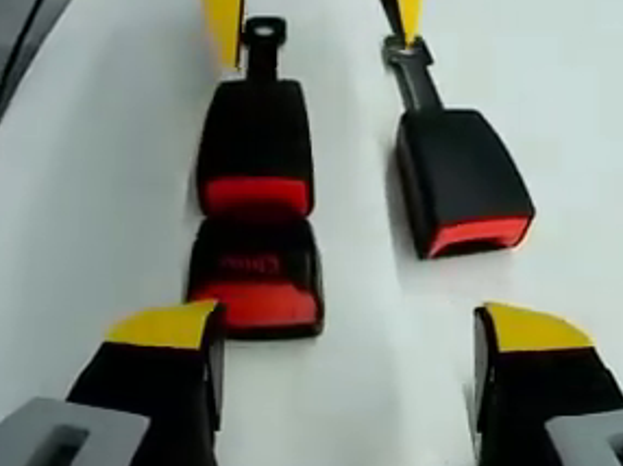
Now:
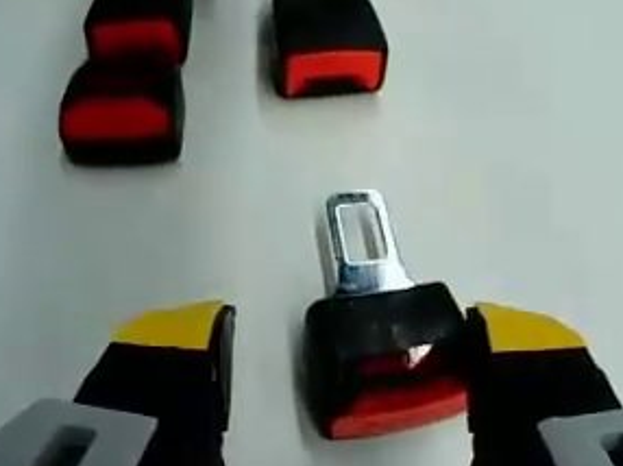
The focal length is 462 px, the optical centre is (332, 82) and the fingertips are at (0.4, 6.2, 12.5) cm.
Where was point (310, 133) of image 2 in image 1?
[453, 295]
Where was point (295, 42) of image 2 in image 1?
[445, 207]
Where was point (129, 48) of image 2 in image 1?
[253, 209]
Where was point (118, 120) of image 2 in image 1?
[261, 307]
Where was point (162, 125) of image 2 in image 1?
[311, 311]
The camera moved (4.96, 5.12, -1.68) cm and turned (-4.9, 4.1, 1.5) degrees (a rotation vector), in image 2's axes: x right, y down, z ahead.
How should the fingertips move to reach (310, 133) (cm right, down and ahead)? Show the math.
Same point in image 1: (453, 295)
Lens distortion: too large to triangulate
Depth by eye ≈ 20.2 cm
Right of the camera = (x − centre x) × depth ÷ focal length = (310 − 332) × 20.2 ÷ 462 = -1.0 cm
Down from the camera = (y − centre y) × depth ÷ focal length = (133 − 82) × 20.2 ÷ 462 = 2.2 cm
From the fingertips = (right, down, depth) − fingertips = (-1.0, 2.2, 20.2) − (0.4, 6.2, 12.5) = (-1.4, -4.0, 7.7) cm
Would closing now pinch that exact spot? no
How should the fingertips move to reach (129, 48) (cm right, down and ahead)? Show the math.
Same point in image 1: (253, 209)
Lens distortion: large, but it has little effect on this depth
Corrected for the turn = (253, 209) rotated by (4.9, -4.1, -1.5) degrees = (223, 171)
Disparity in y = 171 − 48 = 123 px
Pixels from centre = 171 − 82 = 89 px
Depth = (focal length × move down − pixels from centre × move ahead) ÷ disparity = (462 × 5.12 − 89 × (-1.68)) ÷ 123 = (2365.44 − (-149.52)) ÷ 123 = 2514.96 ÷ 123 = 20.4 cm
Right of the camera ≈ -9.7 cm
Down from the camera ≈ -1.6 cm
From the fingertips = (right, down, depth) − fingertips = (-9.7, -1.6, 20.4) − (0.4, 6.2, 12.5) = (-10.1, -7.8, 7.9) cm
Would closing now pinch that exact spot? no
